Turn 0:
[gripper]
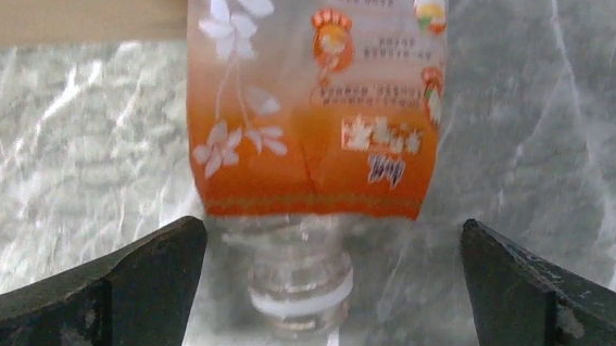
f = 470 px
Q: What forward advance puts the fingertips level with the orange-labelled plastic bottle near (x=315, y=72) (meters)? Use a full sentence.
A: The fingertips would come level with the orange-labelled plastic bottle near (x=315, y=72) after a forward move of 0.006 m.
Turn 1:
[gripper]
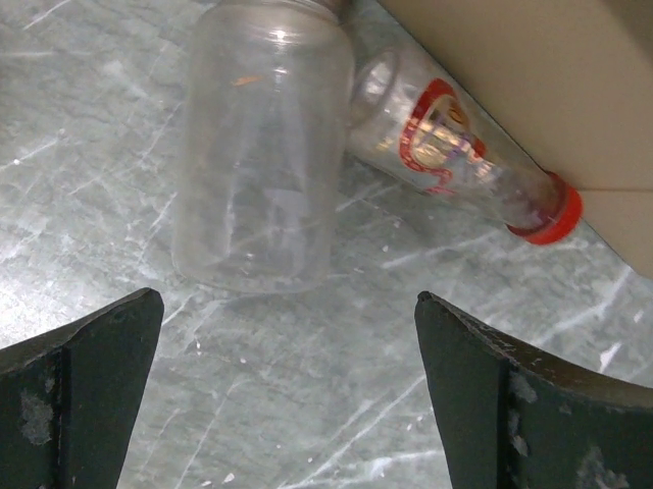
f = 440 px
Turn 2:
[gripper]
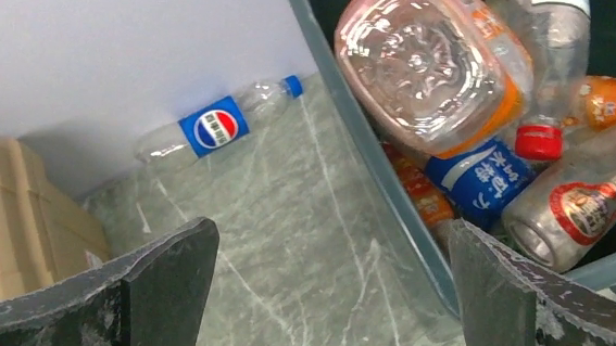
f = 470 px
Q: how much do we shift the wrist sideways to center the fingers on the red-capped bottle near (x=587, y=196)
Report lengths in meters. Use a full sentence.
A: Seen from the wrist camera, the red-capped bottle near (x=587, y=196) is offset from the fingertips by 0.154 m to the right.
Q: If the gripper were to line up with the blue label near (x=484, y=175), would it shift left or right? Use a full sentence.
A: Relative to the gripper, the blue label near (x=484, y=175) is on the right.
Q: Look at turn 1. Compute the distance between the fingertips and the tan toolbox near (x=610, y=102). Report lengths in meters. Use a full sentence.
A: The Euclidean distance from the gripper fingertips to the tan toolbox near (x=610, y=102) is 0.158 m.
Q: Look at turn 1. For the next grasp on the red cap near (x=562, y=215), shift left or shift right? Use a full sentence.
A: With respect to the fingers, the red cap near (x=562, y=215) is located on the right.
